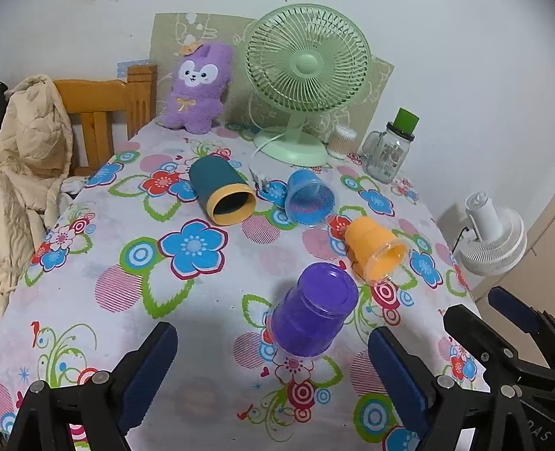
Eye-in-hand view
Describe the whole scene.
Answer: A table with a colourful floral cloth holds several cups lying on their sides and a purple object in front of a black gripper. Behind them are a green fan, a purple soft toy and a clear jar with a green lid. A wooden chair with a cream garment stands to the left, and a white fan is on the right.
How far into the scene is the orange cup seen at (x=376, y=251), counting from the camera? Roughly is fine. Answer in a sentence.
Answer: The range from the camera to the orange cup seen at (x=376, y=251) is 11 inches.
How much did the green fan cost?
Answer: The photo can't show its price.
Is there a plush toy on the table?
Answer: Yes, a purple one.
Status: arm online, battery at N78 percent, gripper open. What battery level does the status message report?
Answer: N78 percent.
